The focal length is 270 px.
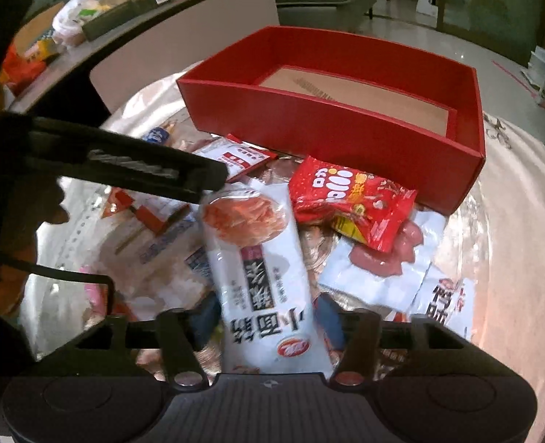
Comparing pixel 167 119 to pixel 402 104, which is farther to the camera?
pixel 167 119

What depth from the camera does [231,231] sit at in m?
0.133

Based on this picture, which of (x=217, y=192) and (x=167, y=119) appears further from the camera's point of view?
(x=167, y=119)

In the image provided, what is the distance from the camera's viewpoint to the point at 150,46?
1.183 feet

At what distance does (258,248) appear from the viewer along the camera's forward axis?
0.133 metres

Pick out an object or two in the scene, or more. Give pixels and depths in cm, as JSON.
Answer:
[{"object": "red gummy bag", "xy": [352, 200], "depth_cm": 18.3}, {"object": "white round-cracker packet", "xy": [257, 266], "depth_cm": 13.0}, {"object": "pink-sausage packet", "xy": [384, 266], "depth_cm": 16.6}]

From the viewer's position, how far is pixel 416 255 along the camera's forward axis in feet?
0.547

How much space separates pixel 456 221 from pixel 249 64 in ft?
0.992

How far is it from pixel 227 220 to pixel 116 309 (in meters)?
0.096

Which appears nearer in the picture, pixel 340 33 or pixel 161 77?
pixel 340 33

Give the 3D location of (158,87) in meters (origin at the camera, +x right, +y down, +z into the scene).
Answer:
(-0.178, -0.214, 0.368)

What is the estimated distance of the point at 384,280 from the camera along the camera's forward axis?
163mm

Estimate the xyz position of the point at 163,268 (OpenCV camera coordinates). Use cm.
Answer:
(-6.6, 2.8, 15.4)

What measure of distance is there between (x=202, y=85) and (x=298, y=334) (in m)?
0.226

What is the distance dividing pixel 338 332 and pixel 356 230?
0.086 metres

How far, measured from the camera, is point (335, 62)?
1.028ft

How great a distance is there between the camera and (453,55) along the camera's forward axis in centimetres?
91.4

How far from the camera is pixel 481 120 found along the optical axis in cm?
15.7
